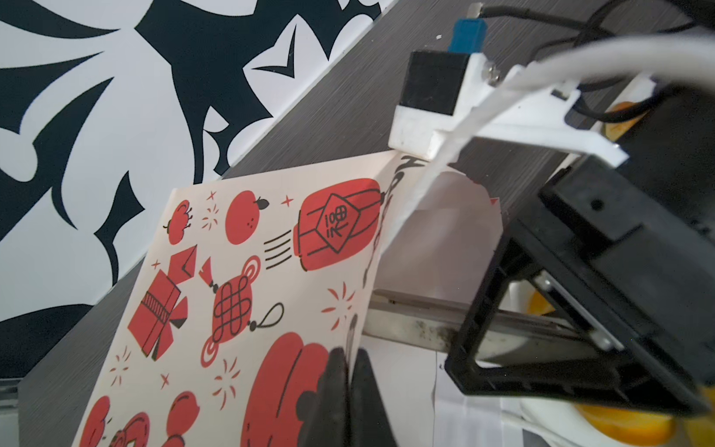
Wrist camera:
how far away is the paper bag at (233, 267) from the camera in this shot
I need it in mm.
174
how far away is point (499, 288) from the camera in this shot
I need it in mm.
123
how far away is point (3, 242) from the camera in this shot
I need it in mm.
321
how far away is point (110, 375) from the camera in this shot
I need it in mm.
197
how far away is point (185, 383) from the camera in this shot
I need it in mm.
160
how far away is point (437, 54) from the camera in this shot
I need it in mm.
126
